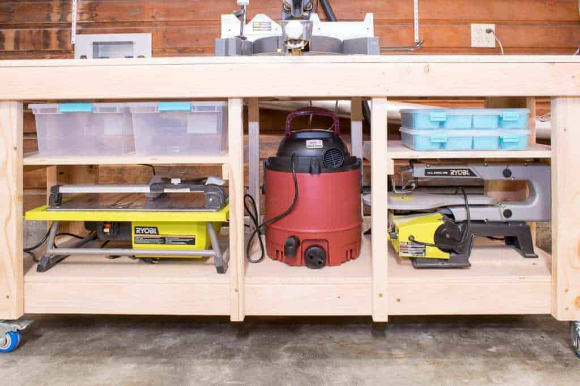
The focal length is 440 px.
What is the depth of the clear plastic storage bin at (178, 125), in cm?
117.1
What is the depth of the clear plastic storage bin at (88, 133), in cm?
118.3
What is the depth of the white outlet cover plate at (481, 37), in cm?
204.5
